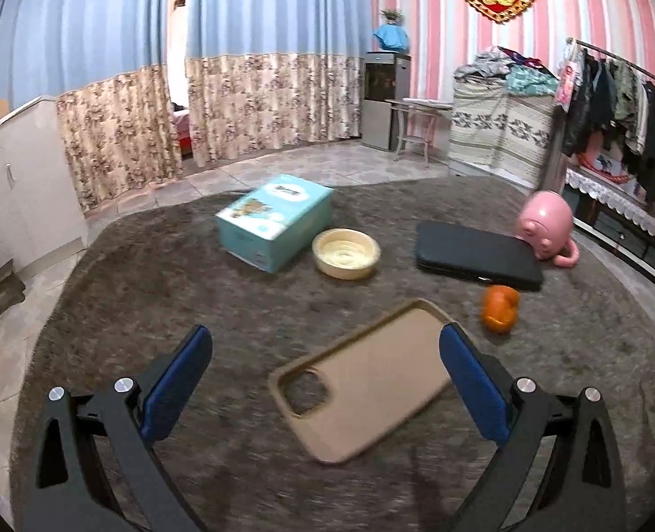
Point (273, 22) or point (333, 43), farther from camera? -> Point (333, 43)
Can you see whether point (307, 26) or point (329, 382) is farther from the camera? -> Point (307, 26)
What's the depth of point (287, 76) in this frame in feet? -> 6.7 feet
